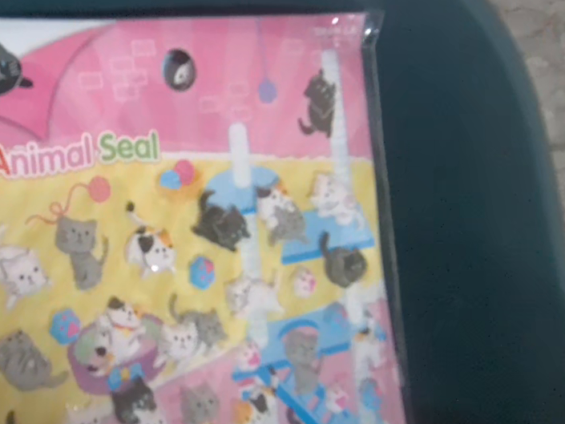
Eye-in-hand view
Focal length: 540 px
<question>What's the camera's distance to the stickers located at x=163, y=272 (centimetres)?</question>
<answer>Close to 10.9 centimeters.</answer>
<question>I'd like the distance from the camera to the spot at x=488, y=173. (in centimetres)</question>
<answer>Close to 14.3 centimeters.</answer>
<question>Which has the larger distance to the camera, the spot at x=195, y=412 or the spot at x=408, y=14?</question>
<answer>The spot at x=408, y=14 is the more distant one.</answer>
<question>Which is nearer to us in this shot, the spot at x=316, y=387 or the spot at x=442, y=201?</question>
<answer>Pretty sure it's the spot at x=316, y=387.</answer>
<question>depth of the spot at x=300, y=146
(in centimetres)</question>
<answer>That's 13.1 centimeters.</answer>
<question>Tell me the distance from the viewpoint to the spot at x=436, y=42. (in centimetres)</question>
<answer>The spot at x=436, y=42 sits about 14.0 centimeters away.</answer>
